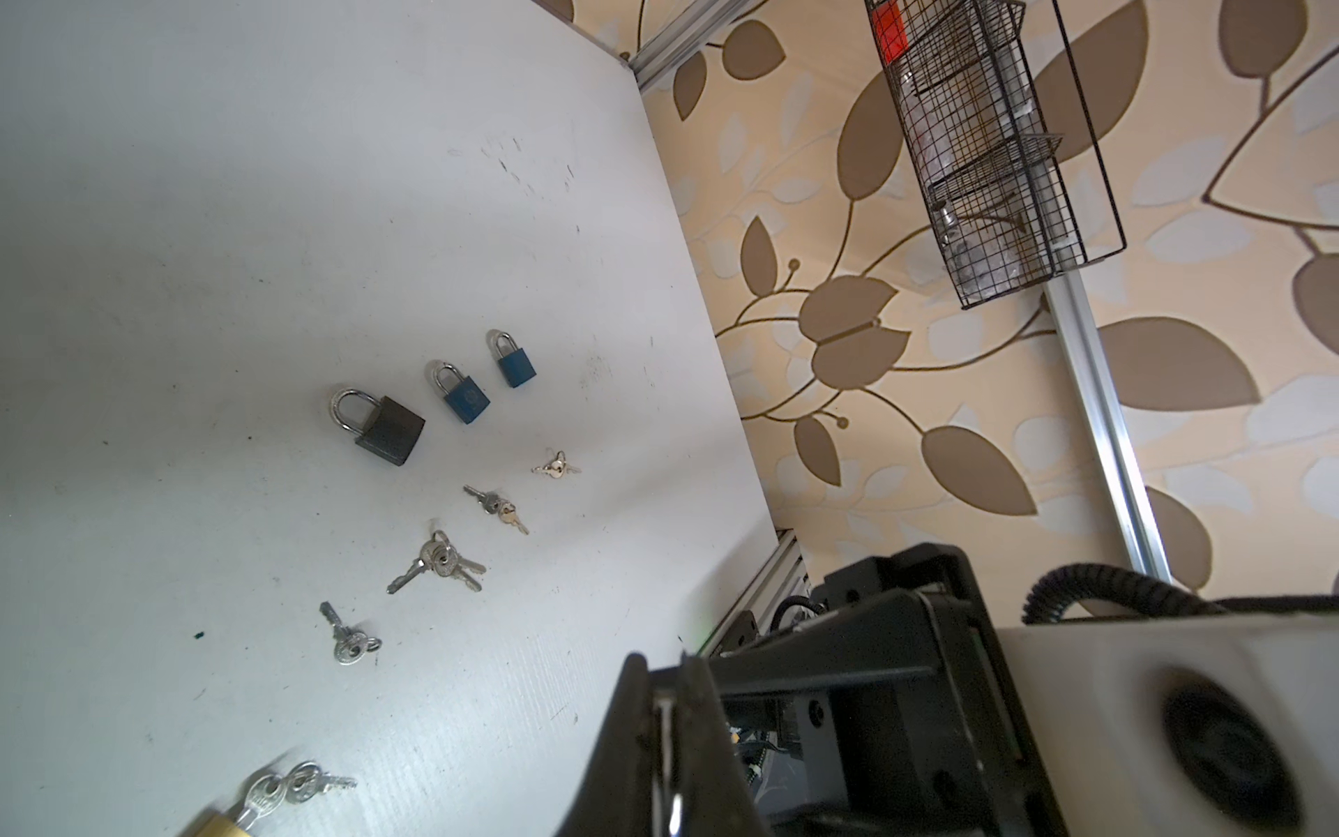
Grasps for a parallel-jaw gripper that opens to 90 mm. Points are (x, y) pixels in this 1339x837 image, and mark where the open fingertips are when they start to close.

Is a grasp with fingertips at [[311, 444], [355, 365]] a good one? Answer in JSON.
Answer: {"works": false, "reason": "slips"}

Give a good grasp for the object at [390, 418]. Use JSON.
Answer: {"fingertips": [[351, 464], [393, 389]]}

